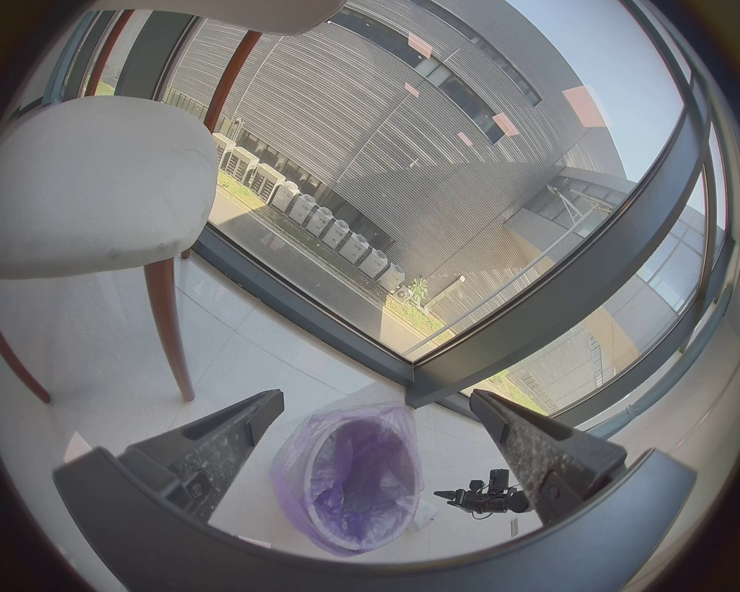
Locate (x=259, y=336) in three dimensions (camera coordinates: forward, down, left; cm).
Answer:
(50.5, 11.2, 30.1)

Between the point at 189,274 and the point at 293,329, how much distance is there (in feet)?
1.16

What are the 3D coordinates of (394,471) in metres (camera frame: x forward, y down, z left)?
(0.297, 0.326, -0.046)

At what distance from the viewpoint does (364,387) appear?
635 mm

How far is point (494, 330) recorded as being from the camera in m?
0.57

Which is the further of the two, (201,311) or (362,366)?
(362,366)

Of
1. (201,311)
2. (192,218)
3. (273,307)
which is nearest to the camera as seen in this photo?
(192,218)

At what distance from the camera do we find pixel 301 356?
1.824 ft

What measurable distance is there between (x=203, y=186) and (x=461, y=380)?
714 mm

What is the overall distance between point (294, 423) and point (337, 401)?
14.7cm

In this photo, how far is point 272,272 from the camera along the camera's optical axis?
24.09 inches

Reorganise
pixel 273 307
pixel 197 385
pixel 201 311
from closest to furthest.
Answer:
pixel 197 385 → pixel 201 311 → pixel 273 307

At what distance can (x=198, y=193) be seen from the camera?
11.7cm

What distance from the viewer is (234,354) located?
42.8cm

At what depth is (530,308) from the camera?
1.628 ft

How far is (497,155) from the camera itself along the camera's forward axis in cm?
49.0

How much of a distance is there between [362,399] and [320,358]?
0.19 metres

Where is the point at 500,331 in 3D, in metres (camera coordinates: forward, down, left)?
(0.548, 0.110, -0.407)

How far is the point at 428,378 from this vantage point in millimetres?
687

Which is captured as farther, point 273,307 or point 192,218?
point 273,307

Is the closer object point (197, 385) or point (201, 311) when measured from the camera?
point (197, 385)

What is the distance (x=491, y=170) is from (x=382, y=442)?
0.79 m

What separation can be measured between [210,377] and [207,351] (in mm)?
64
